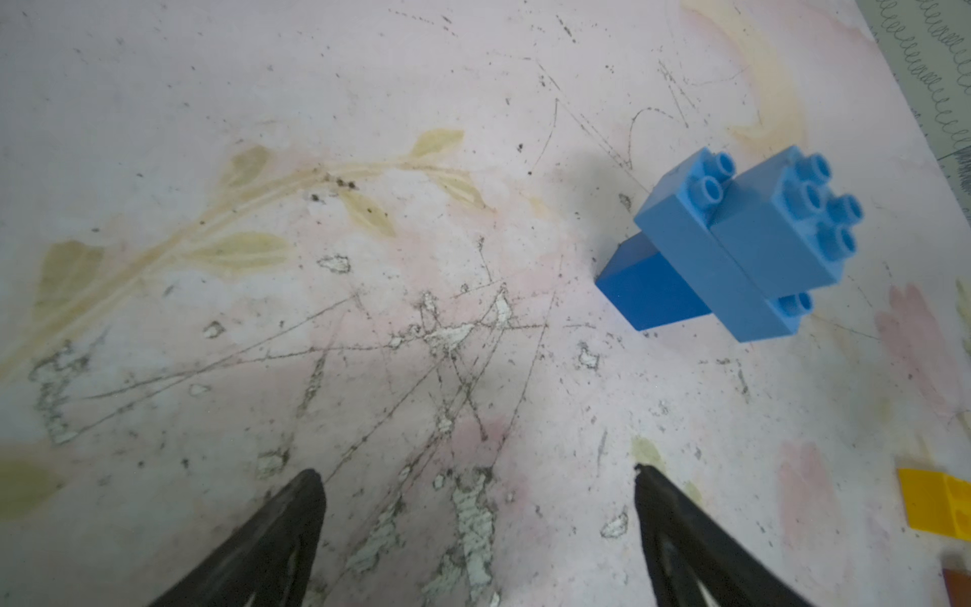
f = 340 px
Lining my fingers up with the light blue brick located at <780, 222> takes a sideways move of 0.09 meters right.
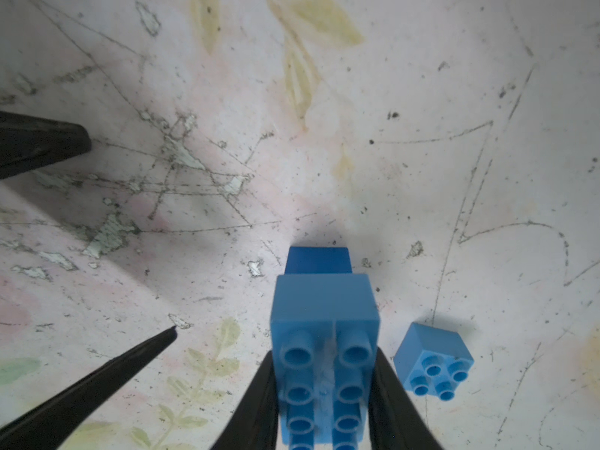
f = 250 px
Lining my fingers up with the small light blue brick located at <434, 361> takes a sideways move of 0.06 meters right.
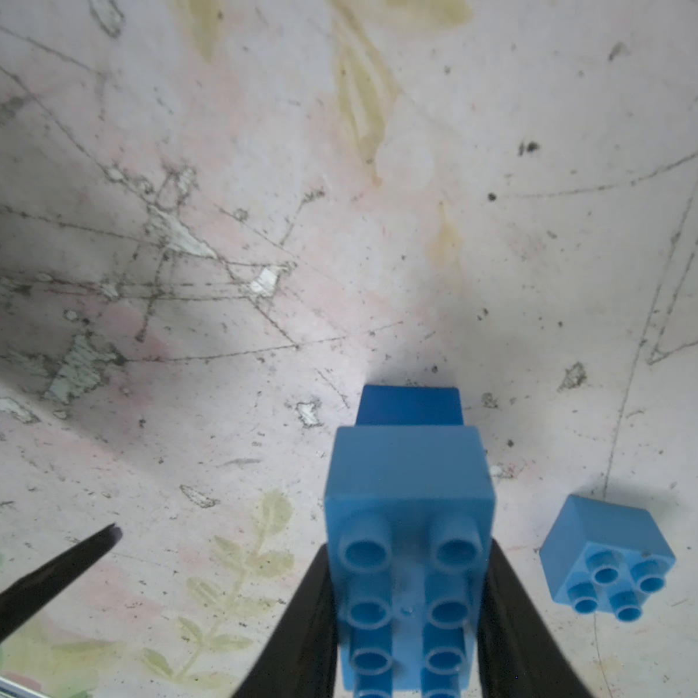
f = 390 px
Lining my fingers up with the small light blue brick located at <606, 556> takes a sideways move of 0.07 meters right.
